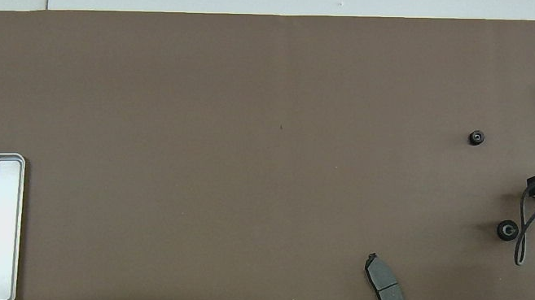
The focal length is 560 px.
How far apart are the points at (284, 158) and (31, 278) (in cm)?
43.5
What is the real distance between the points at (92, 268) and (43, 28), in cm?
41.0
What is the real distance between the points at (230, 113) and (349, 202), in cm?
23.9
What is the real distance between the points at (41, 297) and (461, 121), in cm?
72.0
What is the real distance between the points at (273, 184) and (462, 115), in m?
0.329
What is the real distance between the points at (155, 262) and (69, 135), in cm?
24.8
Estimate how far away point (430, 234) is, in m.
0.885
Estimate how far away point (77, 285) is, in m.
0.861
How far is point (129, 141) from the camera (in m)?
0.894
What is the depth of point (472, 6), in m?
0.935
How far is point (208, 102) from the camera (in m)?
0.908
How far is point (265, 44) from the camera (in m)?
0.924
